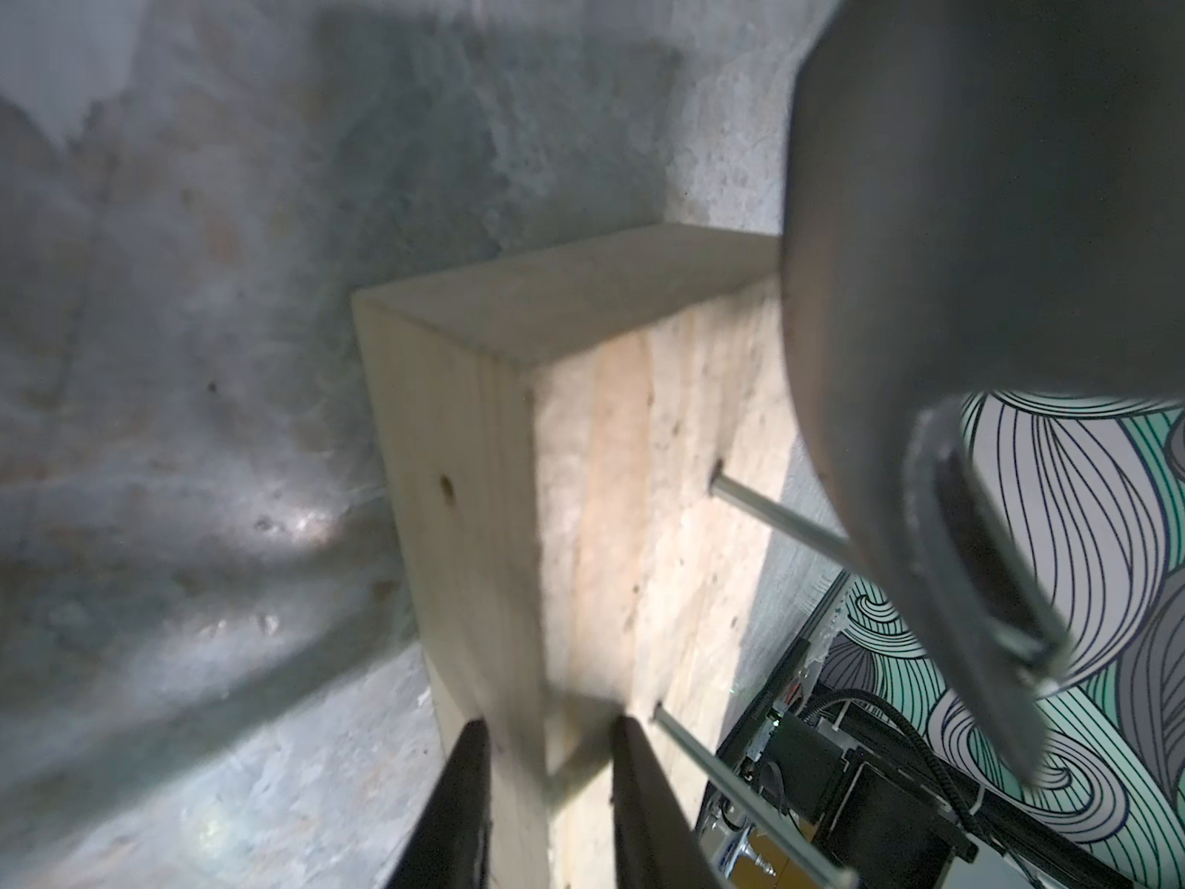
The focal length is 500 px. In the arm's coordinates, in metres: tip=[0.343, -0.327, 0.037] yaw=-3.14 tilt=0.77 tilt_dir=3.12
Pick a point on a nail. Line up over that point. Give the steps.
Nail: at (694, 750)
Spot straight below the gripper: (549, 736)
Error right in the image: about 0.024 m
Error up in the image: about -0.010 m
Image right, in the arm's axes = (cos(yaw), sin(yaw)) = (cos(-3.14), sin(-3.14)) = (-1.000, -0.002)
Image up, in the arm's axes = (-sin(yaw), cos(yaw)) = (0.002, -1.000)
Move = error right * image right + error up * image up = 0.024 * (-1.000, -0.002) + (-0.010) * (0.002, -1.000) = (-0.024, 0.010) m
Goal = tip + move = (0.343, -0.327) + (-0.024, 0.010) = (0.319, -0.317) m
Distance to move = sqrt((-0.024)^2 + 0.010^2) = 0.026 m
Lined up to begin with (within 0.02 m)? 0.026 >= 0.02, so no
